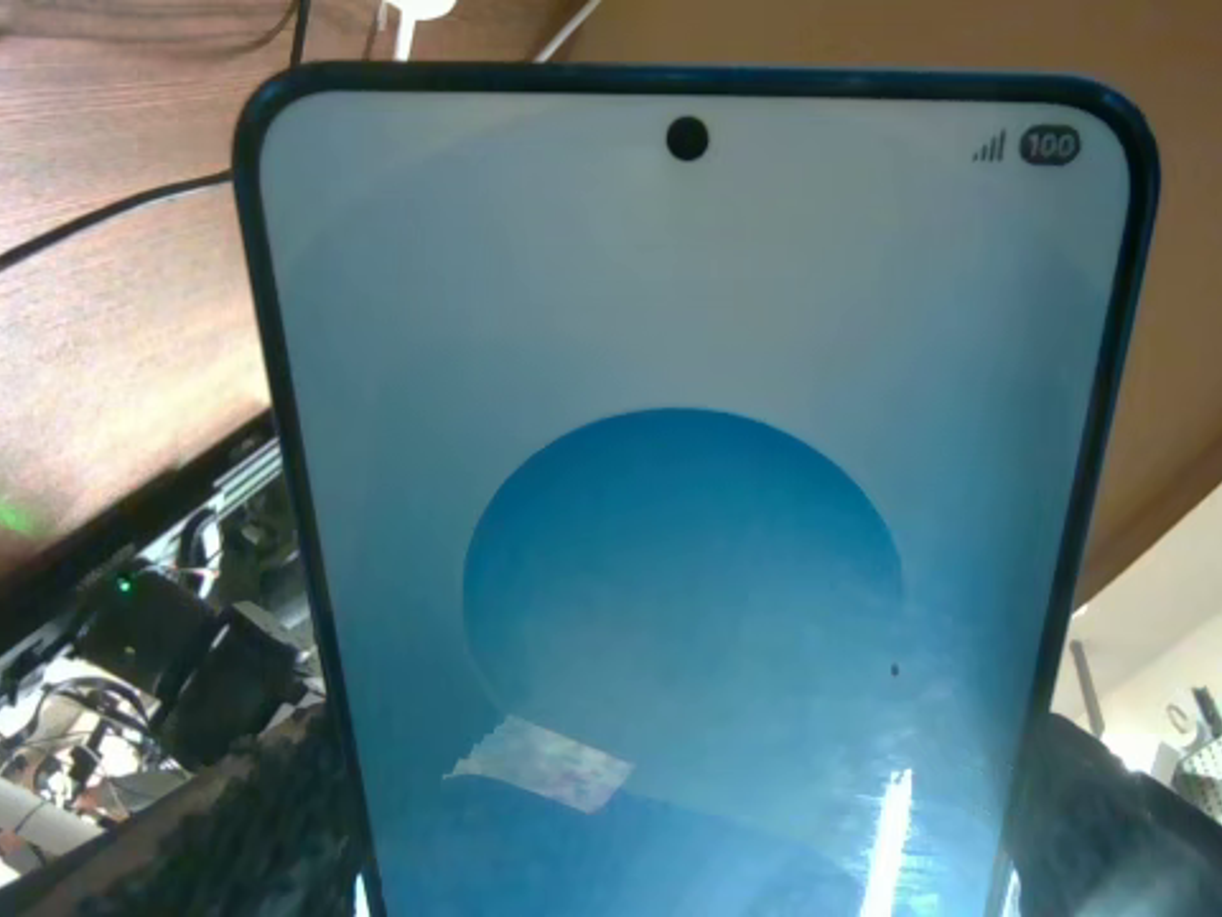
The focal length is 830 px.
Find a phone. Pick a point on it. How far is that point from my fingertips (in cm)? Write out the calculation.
Where the fingertips would meet: at (700, 752), depth ≈ 9.5 cm
Phone: at (693, 317), depth ≈ 7.4 cm
Forward = object depth − fingertip depth = 7.4 − 9.5 = -2.1 cm
Right of the fingertips ≈ 0.0 cm
Down from the fingertips ≈ -4.6 cm
Distance = √(forward² + right² + down²) = √((-2.1)² + 0.0² + (-4.6)²) = 5.1 cm
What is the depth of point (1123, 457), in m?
0.858
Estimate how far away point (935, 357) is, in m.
0.075
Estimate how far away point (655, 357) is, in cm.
7.5
